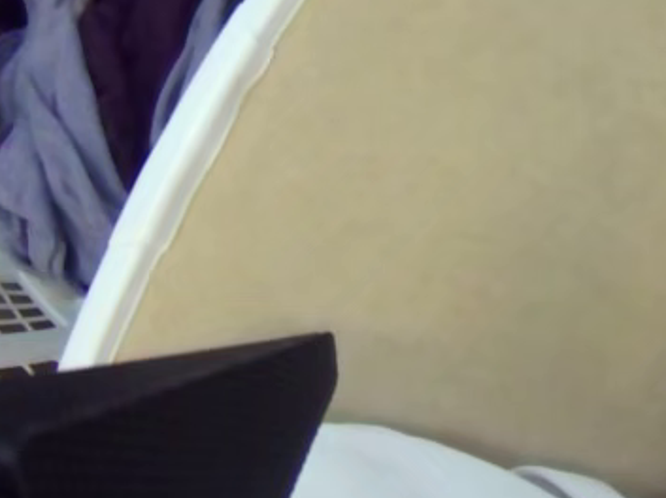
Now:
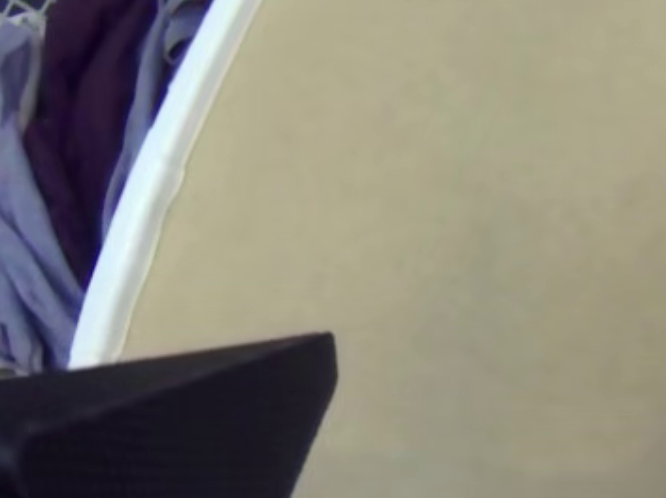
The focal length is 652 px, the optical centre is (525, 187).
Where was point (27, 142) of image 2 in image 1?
[81, 27]
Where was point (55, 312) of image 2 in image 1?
[90, 206]
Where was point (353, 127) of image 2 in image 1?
[473, 23]
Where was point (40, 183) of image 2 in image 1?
[91, 70]
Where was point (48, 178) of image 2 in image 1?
[101, 65]
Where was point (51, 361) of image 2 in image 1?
[75, 265]
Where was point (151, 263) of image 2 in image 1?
[220, 149]
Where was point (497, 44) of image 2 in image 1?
out of view
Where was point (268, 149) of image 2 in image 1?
[374, 38]
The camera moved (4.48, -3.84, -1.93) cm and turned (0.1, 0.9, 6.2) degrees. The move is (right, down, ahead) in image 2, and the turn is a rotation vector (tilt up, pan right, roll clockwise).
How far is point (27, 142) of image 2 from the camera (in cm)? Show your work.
Match in image 1: (81, 27)
Lens distortion: too large to triangulate
Estimated depth ≈ 34.0 cm
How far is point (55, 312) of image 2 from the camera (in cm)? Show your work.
Match in image 1: (90, 206)
Lens distortion: too large to triangulate
Estimated depth ≈ 31.4 cm
